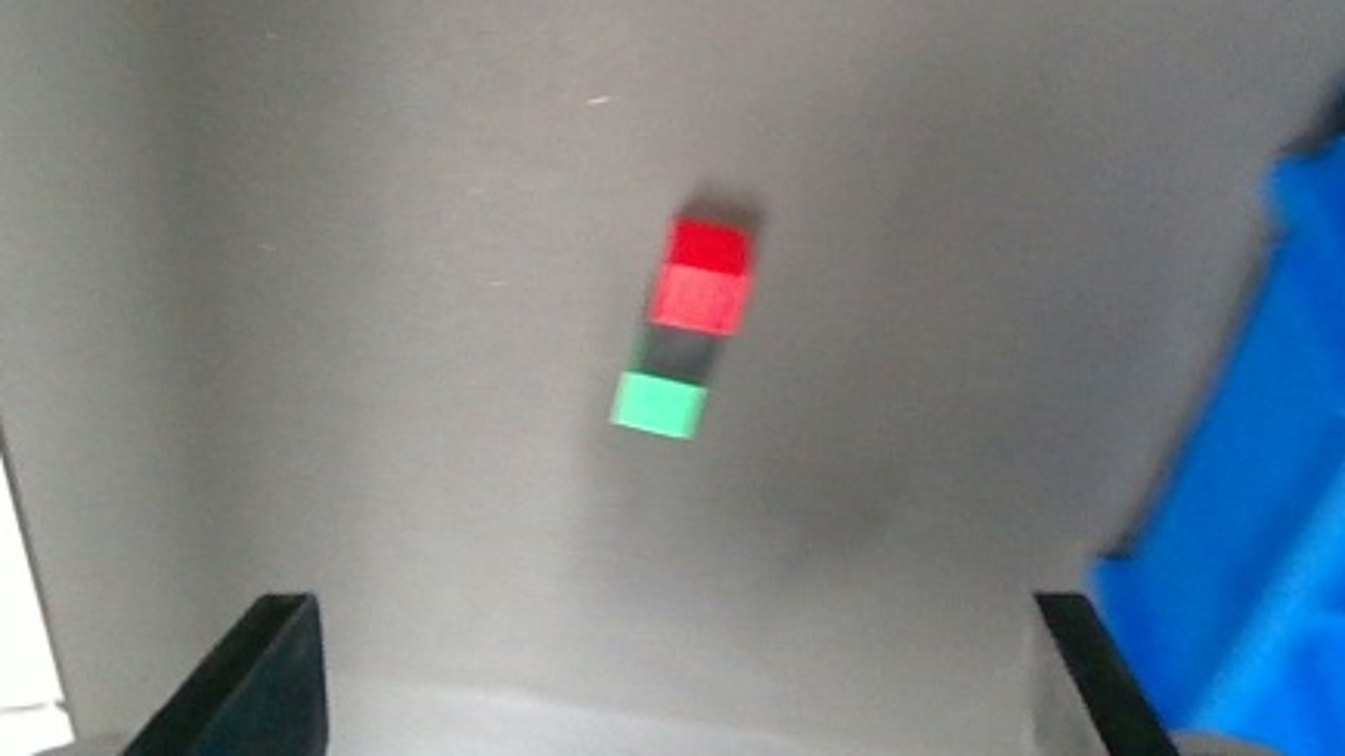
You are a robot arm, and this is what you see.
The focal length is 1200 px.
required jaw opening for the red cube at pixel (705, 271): 3.9 cm
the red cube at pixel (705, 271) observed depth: 52.2 cm
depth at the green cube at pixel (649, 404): 59.9 cm
